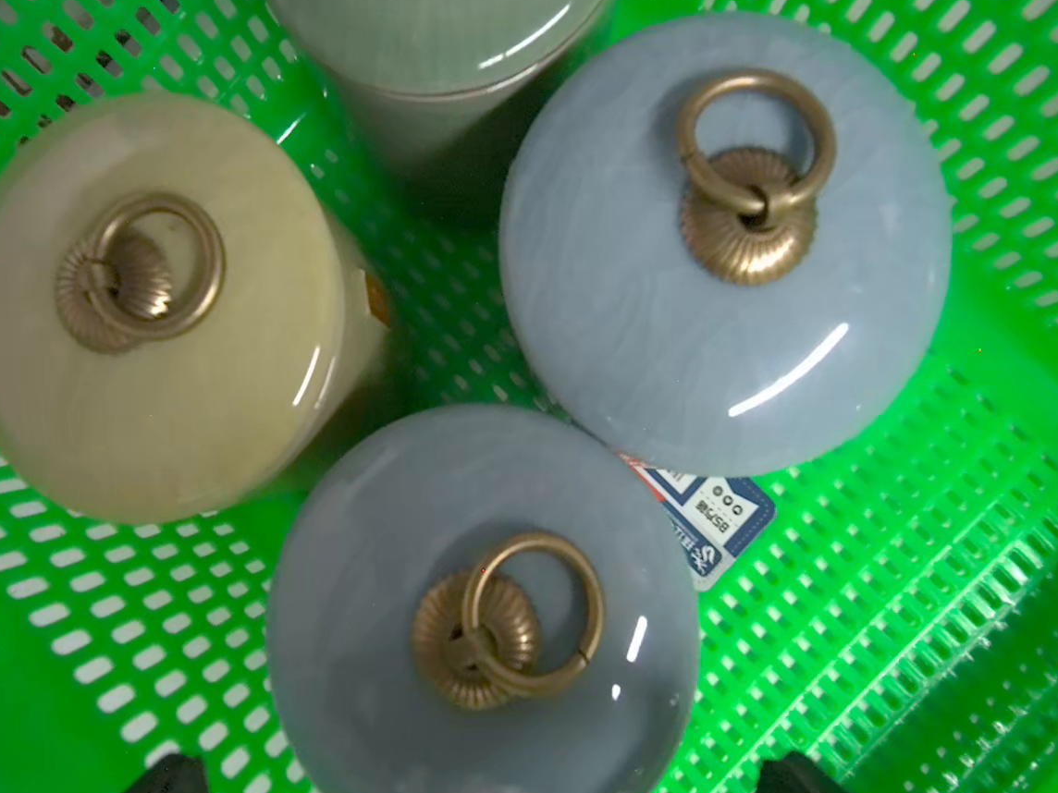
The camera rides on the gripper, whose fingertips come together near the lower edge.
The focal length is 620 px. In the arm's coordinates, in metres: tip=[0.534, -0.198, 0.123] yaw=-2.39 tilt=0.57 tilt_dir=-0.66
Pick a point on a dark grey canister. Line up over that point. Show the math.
Dark grey canister: at (480, 640)
Spot straight below the gripper: (488, 752)
Gap right in the picture: about -0.001 m
Gap up in the picture: about 0.018 m
Picture right, in the arm's axes = (cos(yaw), sin(yaw)) = (cos(-2.39), sin(-2.39)) = (-0.731, -0.683)
Picture up, in the arm's axes = (-sin(yaw), cos(yaw)) = (0.683, -0.731)
Move = gap right * picture right + gap up * picture up = -0.001 * (-0.731, -0.683) + 0.018 * (0.683, -0.731) = (0.013, -0.012) m
Goal = tip + move = (0.534, -0.198) + (0.013, -0.012) = (0.547, -0.210) m
Length of the move = sqrt(0.013^2 + (-0.012)^2) = 0.018 m
Lined up before the move (within 0.02 m)? 0.018 < 0.02, so yes
